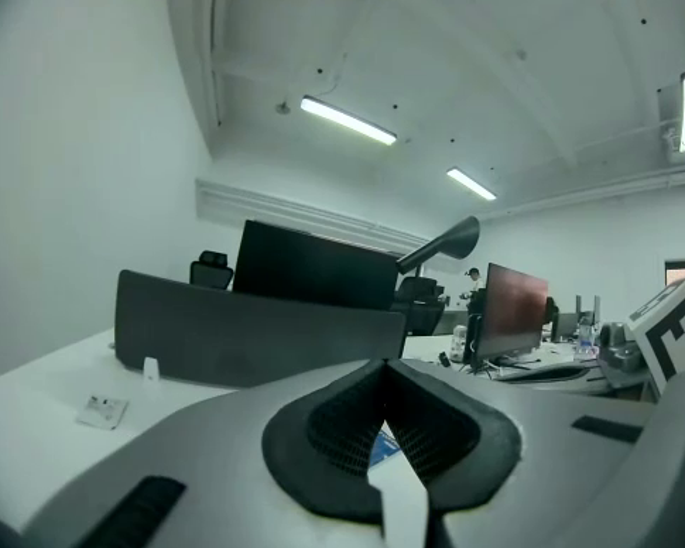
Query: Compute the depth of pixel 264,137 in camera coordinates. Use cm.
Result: 309.3 cm.
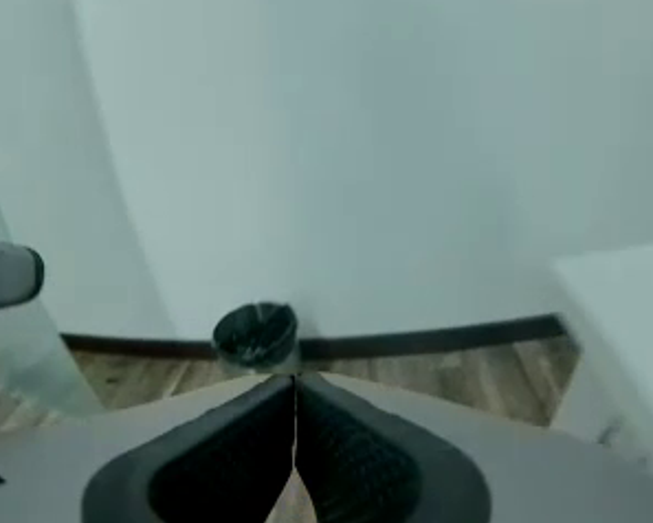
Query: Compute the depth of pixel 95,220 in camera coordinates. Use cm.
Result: 96.8 cm.
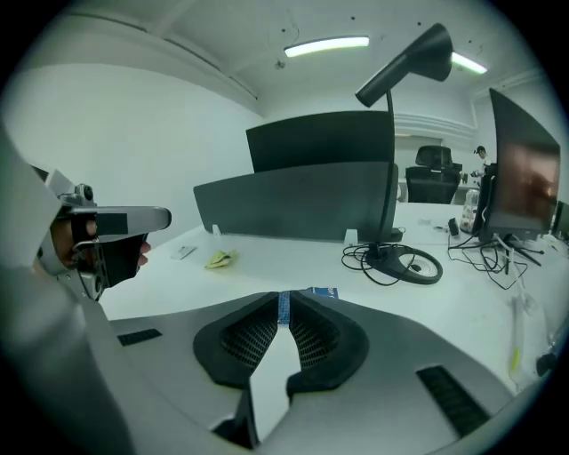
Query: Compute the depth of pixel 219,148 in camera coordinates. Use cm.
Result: 170.5 cm.
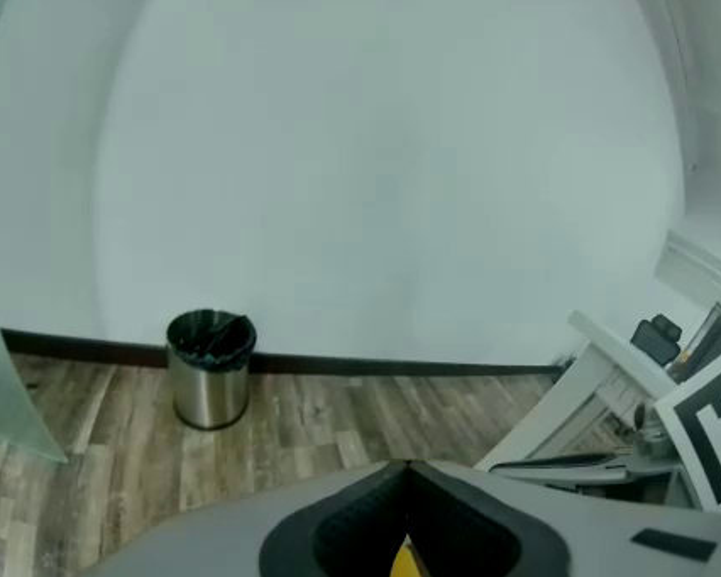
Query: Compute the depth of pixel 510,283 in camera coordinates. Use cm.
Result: 118.3 cm.
